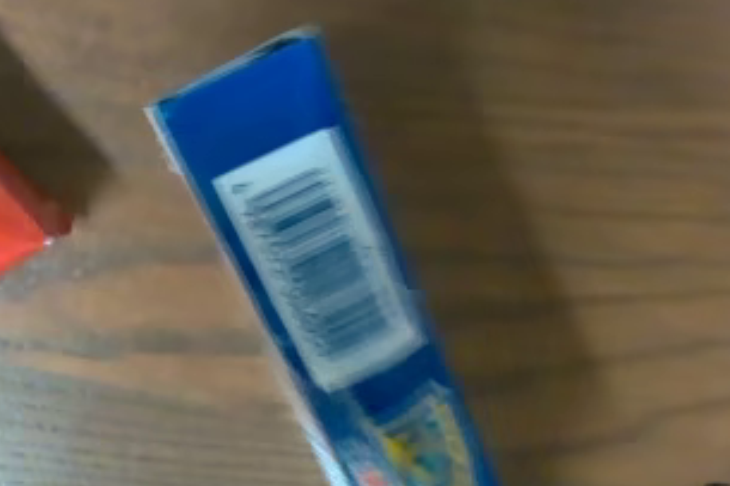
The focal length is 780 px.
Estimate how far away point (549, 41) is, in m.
0.23
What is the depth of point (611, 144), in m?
0.23
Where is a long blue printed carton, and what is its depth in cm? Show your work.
Location: (252, 128)
Edge pixels: (303, 416), (442, 359)
Span in the image = √((442 − 303)² + (416 − 359)²) = 150 px
Actual span ≈ 2.2 cm
Distance from the camera = focal length × actual span ÷ span in the image = 780 × 2.2 ÷ 150 = 11.4 cm
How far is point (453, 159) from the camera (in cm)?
22.3
